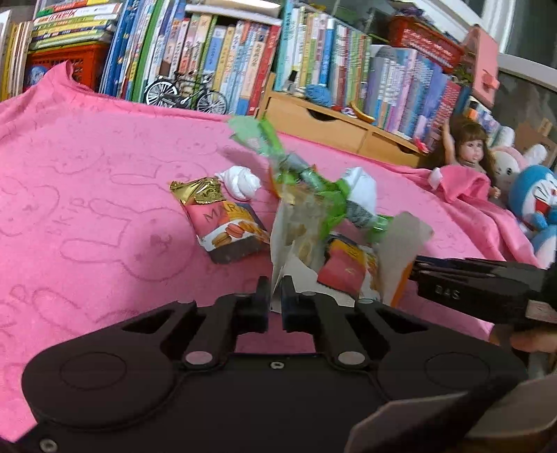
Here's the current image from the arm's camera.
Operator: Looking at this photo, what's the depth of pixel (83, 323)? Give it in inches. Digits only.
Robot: 4.3
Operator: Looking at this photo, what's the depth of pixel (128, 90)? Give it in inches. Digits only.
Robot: 17.0
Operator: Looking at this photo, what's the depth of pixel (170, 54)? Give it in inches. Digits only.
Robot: 16.9
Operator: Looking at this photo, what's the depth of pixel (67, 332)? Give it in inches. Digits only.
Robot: 4.0
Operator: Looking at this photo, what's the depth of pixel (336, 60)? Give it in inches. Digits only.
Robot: 20.2
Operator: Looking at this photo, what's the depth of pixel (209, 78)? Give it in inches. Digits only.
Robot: 19.1
